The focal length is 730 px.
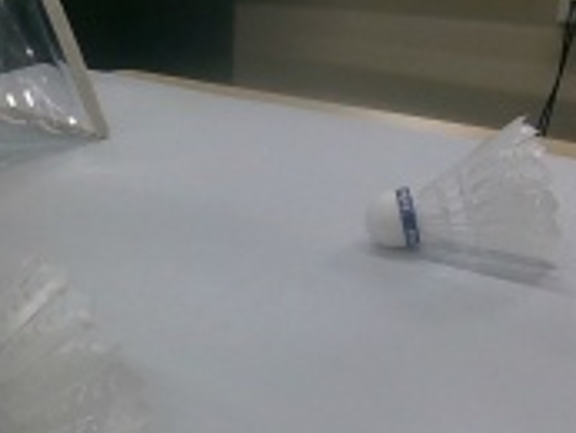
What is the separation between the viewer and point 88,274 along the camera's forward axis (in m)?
0.31

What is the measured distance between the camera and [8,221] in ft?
1.19

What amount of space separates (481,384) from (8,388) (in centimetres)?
14.7

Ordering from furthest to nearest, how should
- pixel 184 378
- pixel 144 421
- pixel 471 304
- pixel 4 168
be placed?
1. pixel 4 168
2. pixel 471 304
3. pixel 184 378
4. pixel 144 421

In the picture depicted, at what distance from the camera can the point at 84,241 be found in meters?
0.34

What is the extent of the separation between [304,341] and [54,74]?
0.961ft

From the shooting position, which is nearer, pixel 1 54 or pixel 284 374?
pixel 284 374

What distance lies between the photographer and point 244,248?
33.4 centimetres

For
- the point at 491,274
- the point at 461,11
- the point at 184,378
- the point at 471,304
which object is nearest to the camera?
the point at 184,378

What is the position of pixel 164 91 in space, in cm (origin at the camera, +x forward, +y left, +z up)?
(61.8, 10.6, 10.6)

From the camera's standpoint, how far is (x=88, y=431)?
20.3 centimetres

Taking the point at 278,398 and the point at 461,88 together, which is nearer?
the point at 278,398

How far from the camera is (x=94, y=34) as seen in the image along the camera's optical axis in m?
1.17

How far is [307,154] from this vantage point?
1.513ft

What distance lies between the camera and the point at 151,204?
0.38m

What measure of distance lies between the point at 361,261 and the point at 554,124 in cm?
120.2

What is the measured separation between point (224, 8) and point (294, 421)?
115.4cm

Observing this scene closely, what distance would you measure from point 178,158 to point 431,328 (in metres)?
0.23

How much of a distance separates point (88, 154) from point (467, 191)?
25.5 cm

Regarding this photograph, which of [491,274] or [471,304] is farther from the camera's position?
[491,274]

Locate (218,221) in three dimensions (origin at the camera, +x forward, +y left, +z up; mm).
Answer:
(364, 36, -3)

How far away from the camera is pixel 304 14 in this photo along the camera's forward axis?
167.8 cm

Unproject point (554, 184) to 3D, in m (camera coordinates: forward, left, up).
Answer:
(0.409, -0.146, 0.017)
